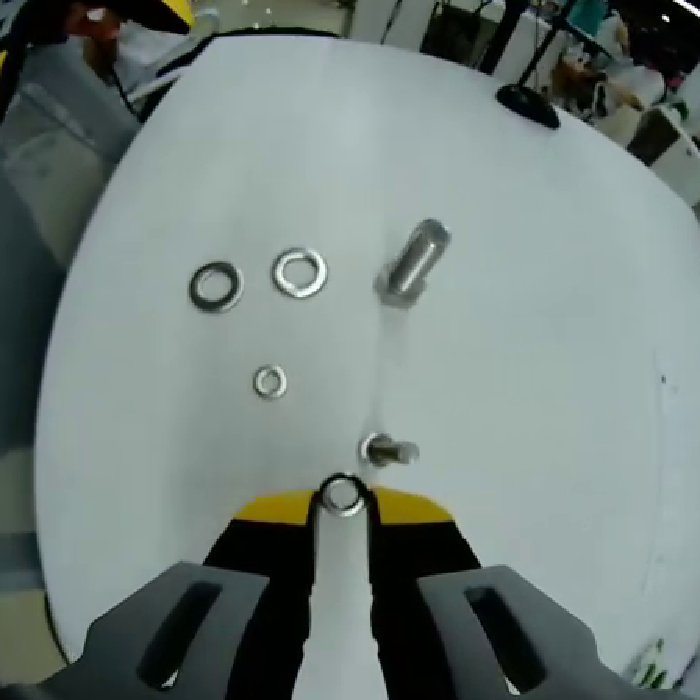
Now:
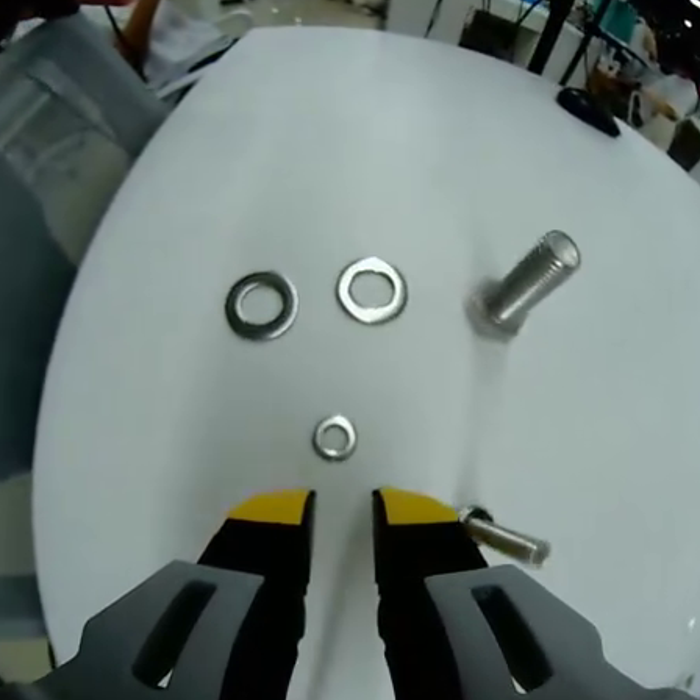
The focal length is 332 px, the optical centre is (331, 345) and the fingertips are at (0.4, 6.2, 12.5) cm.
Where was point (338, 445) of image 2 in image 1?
[272, 386]
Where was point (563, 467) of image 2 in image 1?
[465, 414]
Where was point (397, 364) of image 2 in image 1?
[318, 327]
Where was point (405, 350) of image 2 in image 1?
[326, 317]
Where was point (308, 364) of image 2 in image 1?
[251, 329]
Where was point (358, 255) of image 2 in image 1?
[291, 244]
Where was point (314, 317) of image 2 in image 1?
[256, 294]
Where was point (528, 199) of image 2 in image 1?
[449, 190]
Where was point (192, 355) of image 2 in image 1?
[165, 326]
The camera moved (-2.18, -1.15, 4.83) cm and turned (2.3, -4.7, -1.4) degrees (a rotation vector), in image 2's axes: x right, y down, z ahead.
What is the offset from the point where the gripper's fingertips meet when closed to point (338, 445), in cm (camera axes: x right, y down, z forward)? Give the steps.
Match in image 1: (272, 386)
Lens distortion: small
Without the rotation = (272, 386) rotated by (-2.3, 4.7, 1.4) degrees = (298, 398)
Parallax in y = 398 - 445 = -47 px
Pixels from centre = 398 - 345 = 53 px
Depth = (focal length · move down - pixels from centre · move ahead) / parallax = (332 · (-1.15) - 53 · 4.83) / (-47) = (-381.8 - 255.99) / (-47) = -637.79 / (-47) = 13.6 cm
Right of the camera = (x - centre x) · depth / focal length = (338 - 331) · 13.6 / 332 = 0.3 cm
Down from the camera = (y - centre y) · depth / focal length = (445 - 345) · 13.6 / 332 = 4.1 cm
Offset = (right, down, depth) - fingertips = (0.3, 4.1, 13.6) - (0.4, 6.2, 12.5) = (-0.1, -2.1, 1.1) cm
Between the fingers? no
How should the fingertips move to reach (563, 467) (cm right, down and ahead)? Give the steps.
Match in image 1: (465, 414)
Lens distortion: too large to triangulate
Depth by eye ≈ 13.5 cm
Right of the camera ≈ 12.2 cm
Down from the camera ≈ 6.5 cm
Offset = (right, down, depth) - fingertips = (12.2, 6.5, 13.5) - (0.4, 6.2, 12.5) = (11.8, 0.3, 1.0) cm
Between the fingers? no
